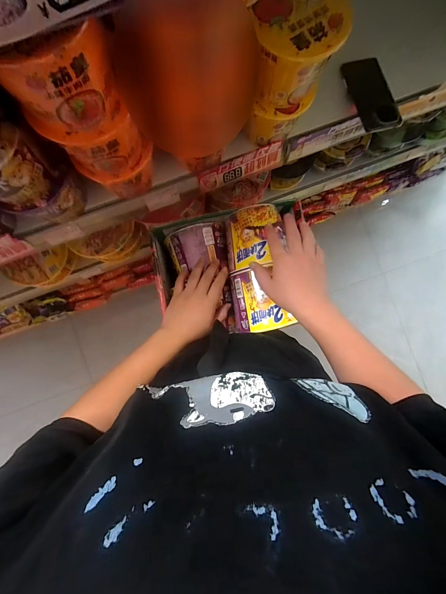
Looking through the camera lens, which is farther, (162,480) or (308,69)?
(308,69)

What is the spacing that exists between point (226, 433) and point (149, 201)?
468mm

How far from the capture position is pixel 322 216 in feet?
3.73

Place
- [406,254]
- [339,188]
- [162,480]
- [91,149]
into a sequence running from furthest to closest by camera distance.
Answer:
[406,254]
[339,188]
[91,149]
[162,480]

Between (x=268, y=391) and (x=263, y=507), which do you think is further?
(x=268, y=391)

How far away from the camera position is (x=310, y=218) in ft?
3.74

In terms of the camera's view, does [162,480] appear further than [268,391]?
No

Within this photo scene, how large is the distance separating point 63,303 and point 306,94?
41.76 inches

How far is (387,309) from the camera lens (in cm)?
133.6

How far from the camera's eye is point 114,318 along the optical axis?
4.558 ft

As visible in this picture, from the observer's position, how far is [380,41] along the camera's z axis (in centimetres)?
61.5

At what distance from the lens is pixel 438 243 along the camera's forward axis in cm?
144.6

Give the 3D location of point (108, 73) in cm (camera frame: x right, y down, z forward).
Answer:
(-12.4, -24.2, 29.1)

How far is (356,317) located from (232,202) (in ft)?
3.44

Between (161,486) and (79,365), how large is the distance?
57.04 inches

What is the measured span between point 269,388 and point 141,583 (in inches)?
6.58

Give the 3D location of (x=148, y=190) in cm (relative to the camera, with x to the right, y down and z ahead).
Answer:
(-14.6, -20.8, 52.2)

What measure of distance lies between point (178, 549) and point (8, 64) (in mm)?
375

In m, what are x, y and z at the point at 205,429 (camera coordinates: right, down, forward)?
(-0.016, 0.119, 0.241)

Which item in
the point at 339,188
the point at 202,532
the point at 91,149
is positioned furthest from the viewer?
the point at 339,188

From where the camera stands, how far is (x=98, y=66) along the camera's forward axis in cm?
26.7

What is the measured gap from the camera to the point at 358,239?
4.436 feet

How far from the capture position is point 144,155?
0.43 m
